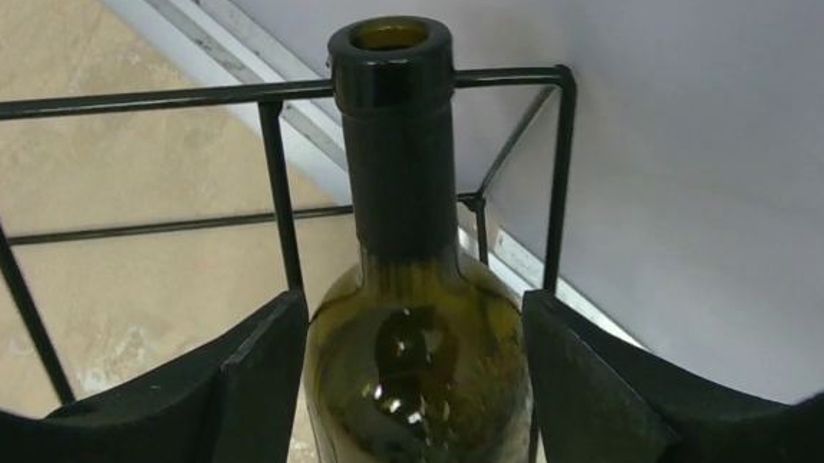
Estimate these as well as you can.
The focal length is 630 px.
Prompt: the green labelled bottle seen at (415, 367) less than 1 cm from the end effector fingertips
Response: No

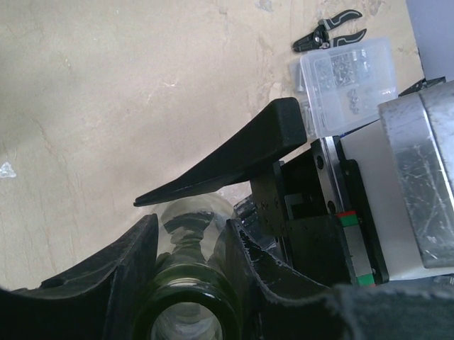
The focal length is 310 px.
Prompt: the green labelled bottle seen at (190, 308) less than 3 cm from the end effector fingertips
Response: No

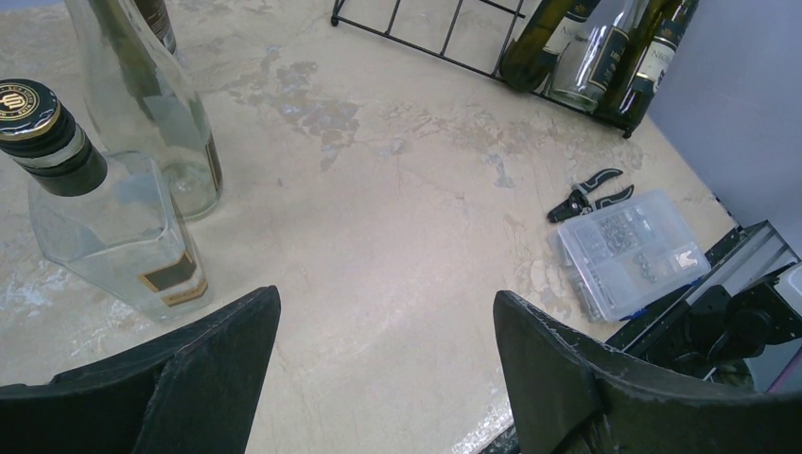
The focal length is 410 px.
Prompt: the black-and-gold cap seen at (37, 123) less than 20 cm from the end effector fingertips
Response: Yes

